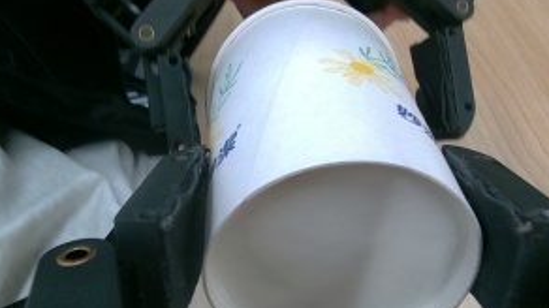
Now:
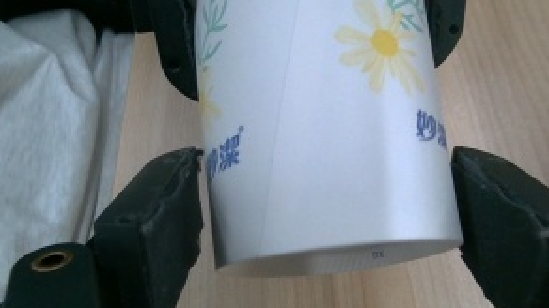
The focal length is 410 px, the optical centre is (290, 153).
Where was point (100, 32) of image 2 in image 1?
[137, 157]
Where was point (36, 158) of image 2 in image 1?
hidden
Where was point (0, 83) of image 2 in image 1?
[67, 205]
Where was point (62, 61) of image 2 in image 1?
[112, 184]
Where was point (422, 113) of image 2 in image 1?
moved
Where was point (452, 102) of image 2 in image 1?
hidden
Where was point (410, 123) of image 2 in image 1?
moved
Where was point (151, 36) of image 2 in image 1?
hidden
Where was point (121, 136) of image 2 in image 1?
hidden
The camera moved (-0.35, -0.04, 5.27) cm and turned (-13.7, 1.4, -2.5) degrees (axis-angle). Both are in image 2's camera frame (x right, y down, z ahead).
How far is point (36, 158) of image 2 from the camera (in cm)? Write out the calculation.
In image 1: hidden, so can't triangulate
Estimated depth ~ 19.4 cm
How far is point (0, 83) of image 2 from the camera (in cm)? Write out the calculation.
In image 1: (67, 205)
Lens distortion: small
With the camera's turn undone = (67, 205) rotated by (13.7, -1.4, 2.5) degrees = (54, 96)
Parallax in x = 54 - 0 = 54 px
Pixels from centre = 54 - 290 = -236 px
Depth = (focal length * move right - pixels from centre * move ahead) / parallax = (410 * (-0.35) - (-236) * 5.27) / 54 = (-143.5 - (-1243.72)) / 54 = 1100.22 / 54 = 20.4 cm
